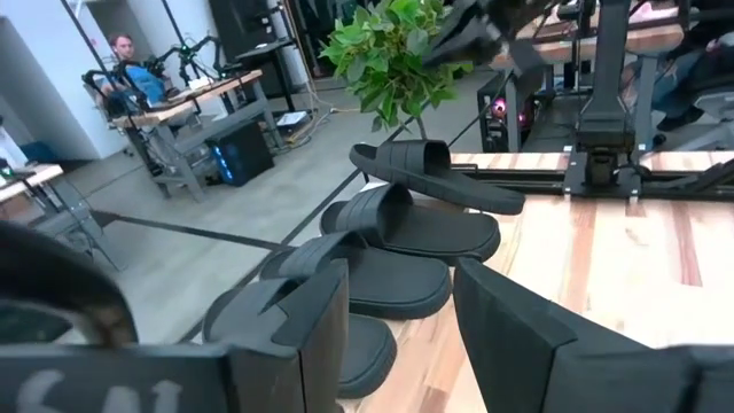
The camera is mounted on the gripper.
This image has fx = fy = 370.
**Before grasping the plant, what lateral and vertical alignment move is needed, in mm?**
4 millimeters to the left, 91 millimeters up

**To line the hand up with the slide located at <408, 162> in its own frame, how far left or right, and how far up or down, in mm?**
41 millimeters to the right, 55 millimeters down

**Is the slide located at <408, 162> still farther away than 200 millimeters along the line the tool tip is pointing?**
yes

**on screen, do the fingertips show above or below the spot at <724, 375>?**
above

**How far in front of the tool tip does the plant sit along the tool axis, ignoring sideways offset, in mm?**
about 437 millimeters

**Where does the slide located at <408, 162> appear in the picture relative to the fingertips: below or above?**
above

